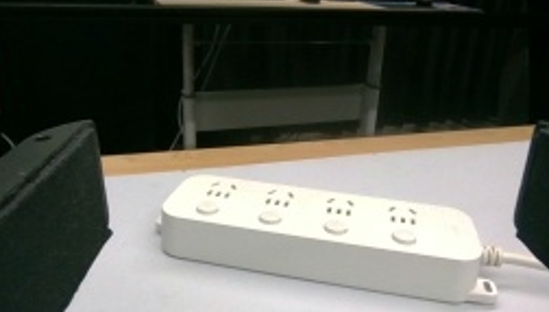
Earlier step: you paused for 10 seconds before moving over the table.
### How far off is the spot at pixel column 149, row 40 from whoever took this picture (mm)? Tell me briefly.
Estimated at 1957 millimetres.

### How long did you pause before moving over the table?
I paused for 10 seconds.

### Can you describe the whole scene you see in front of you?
A white power strip with a row of sockets and round buttons lies on a pale tabletop, with its cord leading off to the right. Dark gripper fingers show at the left and right edges. Behind the table, the background is mostly dark, with a light-coloured frame standing in it.

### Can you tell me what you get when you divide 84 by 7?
It's 12.

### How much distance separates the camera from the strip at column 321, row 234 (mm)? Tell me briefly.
295 millimetres from the camera.

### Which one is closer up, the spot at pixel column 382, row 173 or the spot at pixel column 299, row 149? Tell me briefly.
Looks like the spot at pixel column 382, row 173.

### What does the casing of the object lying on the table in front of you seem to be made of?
Plastic

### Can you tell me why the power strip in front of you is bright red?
The power strip isn't red; it's white.

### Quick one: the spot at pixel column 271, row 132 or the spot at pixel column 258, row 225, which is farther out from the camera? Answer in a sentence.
I'd go with the spot at pixel column 271, row 132.

